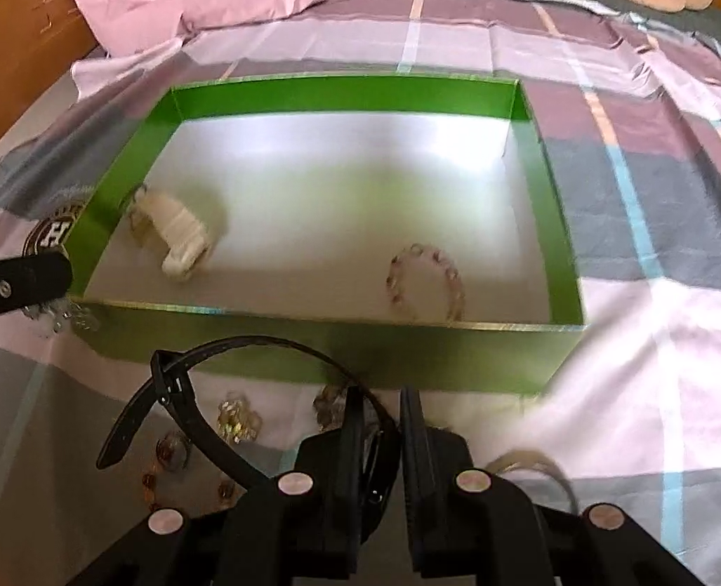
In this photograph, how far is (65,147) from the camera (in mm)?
364

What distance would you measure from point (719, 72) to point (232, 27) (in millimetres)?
768

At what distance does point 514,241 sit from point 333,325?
162 mm

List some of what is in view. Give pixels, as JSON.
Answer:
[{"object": "black strap", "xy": [170, 380]}]

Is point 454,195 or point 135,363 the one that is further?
point 454,195

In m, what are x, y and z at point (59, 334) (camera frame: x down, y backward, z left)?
(0.031, -0.262, 0.223)

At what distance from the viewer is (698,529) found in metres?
0.16

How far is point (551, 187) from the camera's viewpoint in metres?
0.21

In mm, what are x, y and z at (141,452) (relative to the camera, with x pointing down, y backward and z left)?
(91, -214, 127)

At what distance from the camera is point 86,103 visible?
0.40 m

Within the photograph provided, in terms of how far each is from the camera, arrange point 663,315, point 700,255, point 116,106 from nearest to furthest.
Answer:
point 663,315 → point 700,255 → point 116,106

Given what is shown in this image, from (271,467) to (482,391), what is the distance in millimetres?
119

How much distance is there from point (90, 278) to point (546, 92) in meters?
0.45

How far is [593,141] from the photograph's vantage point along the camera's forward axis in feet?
1.12

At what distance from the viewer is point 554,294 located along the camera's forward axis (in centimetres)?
20.0

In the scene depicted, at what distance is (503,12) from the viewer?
530 mm

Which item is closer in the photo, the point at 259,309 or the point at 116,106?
the point at 259,309

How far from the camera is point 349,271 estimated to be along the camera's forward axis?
274 mm
